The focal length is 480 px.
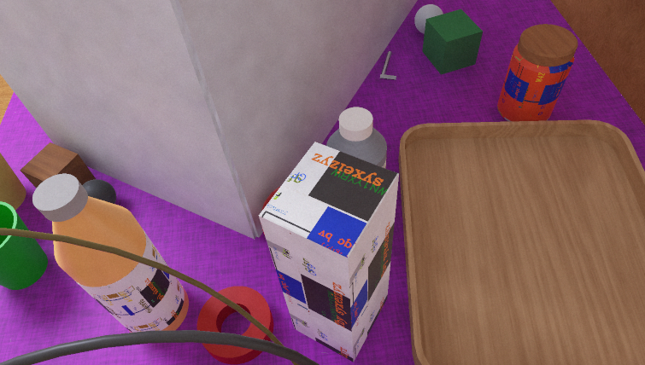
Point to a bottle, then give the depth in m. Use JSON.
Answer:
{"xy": [106, 272], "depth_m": 0.335}

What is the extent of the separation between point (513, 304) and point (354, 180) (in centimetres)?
23.3

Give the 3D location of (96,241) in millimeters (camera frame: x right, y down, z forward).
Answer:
(-156, 41, 323)

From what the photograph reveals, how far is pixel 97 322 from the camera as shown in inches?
17.75

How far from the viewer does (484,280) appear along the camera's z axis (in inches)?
17.66

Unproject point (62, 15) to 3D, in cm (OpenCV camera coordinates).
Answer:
(-19.1, -12.3, 34.6)

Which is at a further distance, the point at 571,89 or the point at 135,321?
the point at 571,89

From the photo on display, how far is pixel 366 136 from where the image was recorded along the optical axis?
0.424 metres

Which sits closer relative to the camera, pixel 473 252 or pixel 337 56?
pixel 473 252

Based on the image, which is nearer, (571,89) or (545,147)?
(545,147)

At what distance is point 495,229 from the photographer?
1.578 feet

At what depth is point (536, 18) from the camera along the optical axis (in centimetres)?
69.0

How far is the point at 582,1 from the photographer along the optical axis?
797 millimetres

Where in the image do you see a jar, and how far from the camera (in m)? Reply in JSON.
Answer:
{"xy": [536, 72], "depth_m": 0.500}

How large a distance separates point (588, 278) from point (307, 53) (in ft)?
1.097

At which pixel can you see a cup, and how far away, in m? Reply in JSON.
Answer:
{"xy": [6, 260], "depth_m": 0.434}

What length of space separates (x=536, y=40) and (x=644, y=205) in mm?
195

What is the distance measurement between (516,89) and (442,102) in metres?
0.094

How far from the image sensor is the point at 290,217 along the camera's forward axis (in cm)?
28.2

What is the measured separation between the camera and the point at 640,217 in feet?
1.572
